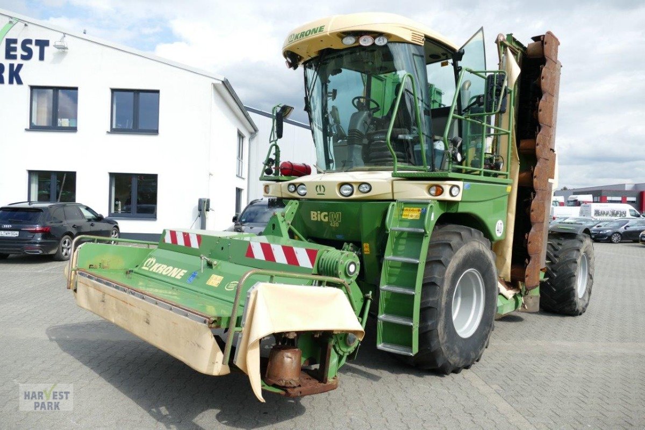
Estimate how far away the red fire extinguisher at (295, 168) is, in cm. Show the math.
Edges: (279, 168), (311, 170)
True size ≈ 40.9 cm
Apparent size = sqrt((311 - 279)^2 + (170 - 168)^2) = 32 px
Focal length ≈ 500 px
Depth = focal length * true size / apparent size = 500 * 40.9 / 32 = 639.1 cm
